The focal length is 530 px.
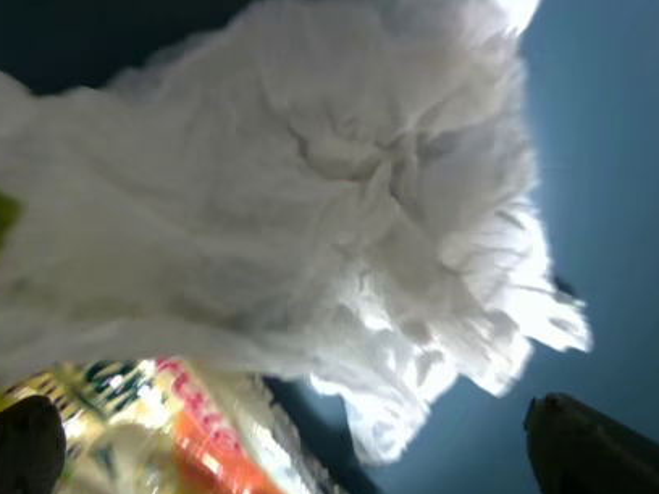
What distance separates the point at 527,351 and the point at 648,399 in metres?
0.029

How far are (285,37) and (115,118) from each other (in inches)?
1.56

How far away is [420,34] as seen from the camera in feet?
0.389

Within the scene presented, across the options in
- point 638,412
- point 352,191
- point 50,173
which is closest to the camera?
point 50,173

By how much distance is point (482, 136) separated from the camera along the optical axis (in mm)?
127

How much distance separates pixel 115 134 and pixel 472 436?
122 mm

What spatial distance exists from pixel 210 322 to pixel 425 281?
0.050 metres

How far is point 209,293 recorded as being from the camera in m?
0.103

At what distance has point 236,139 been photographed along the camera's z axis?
10.5 cm

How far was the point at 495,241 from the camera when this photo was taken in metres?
0.131

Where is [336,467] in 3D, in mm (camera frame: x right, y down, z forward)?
(2, 60, 145)

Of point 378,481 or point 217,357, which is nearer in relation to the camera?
point 217,357

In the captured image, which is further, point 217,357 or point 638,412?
point 638,412

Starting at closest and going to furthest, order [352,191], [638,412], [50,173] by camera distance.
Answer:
1. [50,173]
2. [352,191]
3. [638,412]

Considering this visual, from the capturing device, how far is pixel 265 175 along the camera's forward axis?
0.351 feet

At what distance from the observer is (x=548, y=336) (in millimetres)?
146

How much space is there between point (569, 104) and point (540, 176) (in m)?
0.020

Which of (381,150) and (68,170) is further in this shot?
(381,150)

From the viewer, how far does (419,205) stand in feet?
0.402

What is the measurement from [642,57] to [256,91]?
0.275ft

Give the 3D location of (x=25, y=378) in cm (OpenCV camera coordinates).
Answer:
(-5.7, 2.5, 9.4)

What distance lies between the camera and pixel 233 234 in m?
0.104

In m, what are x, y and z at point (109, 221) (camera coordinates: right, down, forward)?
(-0.041, -0.005, 0.095)
